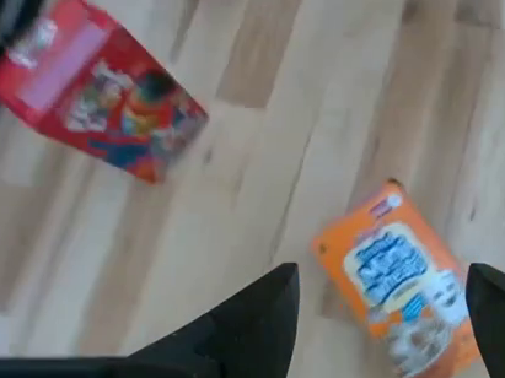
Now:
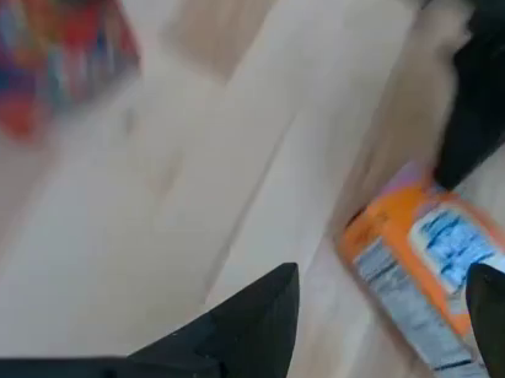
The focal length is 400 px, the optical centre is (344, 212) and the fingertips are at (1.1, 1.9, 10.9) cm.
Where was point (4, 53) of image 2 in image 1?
[130, 141]
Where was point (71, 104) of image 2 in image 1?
[175, 153]
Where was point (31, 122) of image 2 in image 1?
[155, 174]
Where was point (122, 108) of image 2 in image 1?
[203, 146]
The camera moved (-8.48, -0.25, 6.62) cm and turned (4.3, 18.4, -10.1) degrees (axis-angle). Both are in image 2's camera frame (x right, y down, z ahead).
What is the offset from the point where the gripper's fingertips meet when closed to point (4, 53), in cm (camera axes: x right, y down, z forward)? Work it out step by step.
In image 1: (130, 141)
Lens distortion: small
Corrected for the turn = (130, 141) rotated by (-4.3, -18.4, 10.1) degrees = (-52, 98)
Disparity in x = -52 − 4 = -56 px
Pixels from centre = -52 − 344 = -396 px
Depth = (focal length × move right − pixels from centre × move ahead) ÷ disparity = (400 × (-8.48) − (-396) × 6.62) ÷ (-56) = (-3392 − (-2621.52)) ÷ (-56) = -770.48 ÷ (-56) = 13.8 cm
Right of the camera ≈ -11.9 cm
Down from the camera ≈ -5.6 cm
Offset = (right, down, depth) − fingertips = (-11.9, -5.6, 13.8) − (1.1, 1.9, 10.9) = (-13.0, -7.5, 2.9) cm
Between the fingers? no
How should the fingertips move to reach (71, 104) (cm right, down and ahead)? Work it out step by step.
In image 1: (175, 153)
Lens distortion: small
Corrected for the turn = (175, 153) rotated by (-4.3, -18.4, 10.1) degrees = (12, 127)
Disparity in x = 12 − 71 = -59 px
Pixels from centre = 12 − 344 = -332 px
Depth = (focal length × move right − pixels from centre × move ahead) ÷ disparity = (400 × (-8.48) − (-332) × 6.62) ÷ (-59) = (-3392 − (-2197.84)) ÷ (-59) = -1194.16 ÷ (-59) = 20.2 cm
Right of the camera = (x − centre x) × depth ÷ focal length = (71 − 344) × 20.2 ÷ 400 = -13.8 cm
Down from the camera = (y − centre y) × depth ÷ focal length = (104 − 212) × 20.2 ÷ 400 = -5.5 cm
Offset = (right, down, depth) − fingertips = (-13.8, -5.5, 20.2) − (1.1, 1.9, 10.9) = (-14.9, -7.4, 9.3) cm
Between the fingers? no
